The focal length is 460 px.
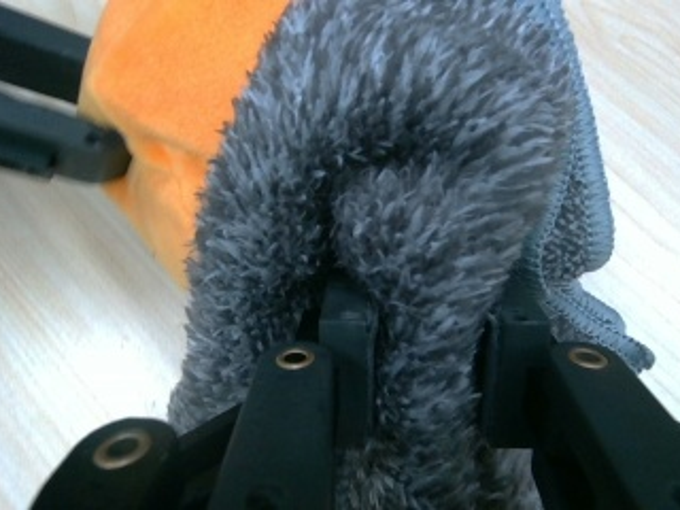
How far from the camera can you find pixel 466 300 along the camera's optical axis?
7.5 centimetres

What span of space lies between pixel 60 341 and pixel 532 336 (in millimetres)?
179

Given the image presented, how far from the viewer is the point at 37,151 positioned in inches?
4.77

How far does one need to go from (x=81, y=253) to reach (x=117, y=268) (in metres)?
0.016

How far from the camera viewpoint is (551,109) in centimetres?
7.2

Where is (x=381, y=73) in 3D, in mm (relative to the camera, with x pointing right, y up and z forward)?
(7, 28, 71)

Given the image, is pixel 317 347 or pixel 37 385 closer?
pixel 317 347

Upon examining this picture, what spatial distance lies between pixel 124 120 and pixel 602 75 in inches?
8.32

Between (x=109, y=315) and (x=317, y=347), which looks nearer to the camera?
(x=317, y=347)

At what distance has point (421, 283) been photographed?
0.247ft

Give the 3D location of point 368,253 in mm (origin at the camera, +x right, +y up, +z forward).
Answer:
(5, 0, 78)

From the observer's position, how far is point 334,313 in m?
0.077

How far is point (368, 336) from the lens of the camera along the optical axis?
0.247 ft

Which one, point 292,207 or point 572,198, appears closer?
point 292,207

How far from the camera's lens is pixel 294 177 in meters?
0.077

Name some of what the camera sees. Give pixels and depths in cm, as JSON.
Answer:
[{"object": "grey shaggy cloth", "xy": [402, 160], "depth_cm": 7.6}]

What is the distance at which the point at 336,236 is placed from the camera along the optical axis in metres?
0.083
